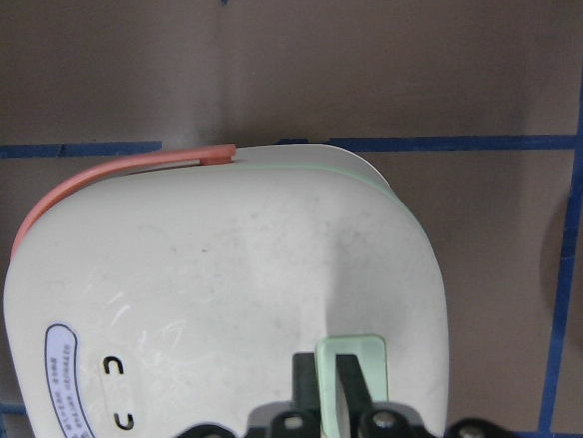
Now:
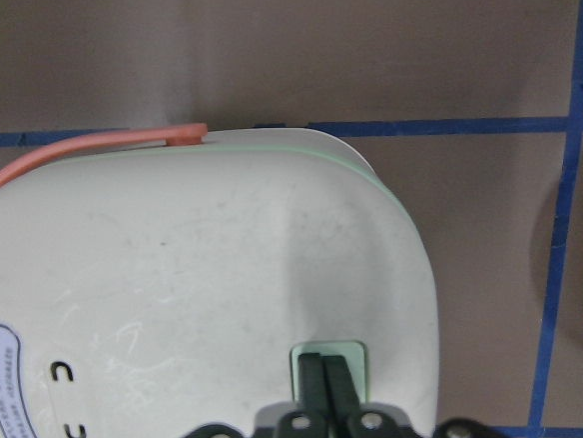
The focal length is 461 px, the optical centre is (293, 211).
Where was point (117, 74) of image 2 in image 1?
[151, 92]
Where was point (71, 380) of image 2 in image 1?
[121, 373]
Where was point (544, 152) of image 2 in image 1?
[553, 168]
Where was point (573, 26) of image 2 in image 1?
[581, 50]
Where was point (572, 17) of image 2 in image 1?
[580, 41]
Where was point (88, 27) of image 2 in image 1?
[125, 48]
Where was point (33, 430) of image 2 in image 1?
[86, 419]
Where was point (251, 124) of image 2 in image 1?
[275, 139]
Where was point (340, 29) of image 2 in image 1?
[360, 52]
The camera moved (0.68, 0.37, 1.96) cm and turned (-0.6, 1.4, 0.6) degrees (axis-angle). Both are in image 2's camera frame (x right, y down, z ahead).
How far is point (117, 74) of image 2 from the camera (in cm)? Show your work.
In image 1: (151, 92)
Lens distortion: small
Corrected for the turn = (151, 92) rotated by (0.6, -1.4, -0.6) degrees = (137, 87)
Shift in x = 137 - 117 = 20 px
Pixels from centre = 137 - 293 = -156 px
Depth = (focal length * move right - pixels from centre * move ahead) / shift = (461 * 0.68 - (-156) * 1.96) / 20 = (313.48 - (-305.76)) / 20 = 619.24 / 20 = 31.0 cm
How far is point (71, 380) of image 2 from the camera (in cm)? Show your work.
In image 1: (121, 373)
Lens distortion: small
Corrected for the turn = (121, 373) rotated by (0.6, -1.4, -0.6) degrees = (110, 371)
Shift in x = 110 - 71 = 39 px
Pixels from centre = 110 - 293 = -183 px
Depth = (focal length * move right - pixels from centre * move ahead) / shift = (461 * 0.68 - (-183) * 1.96) / 39 = (313.48 - (-358.68)) / 39 = 672.16 / 39 = 17.2 cm
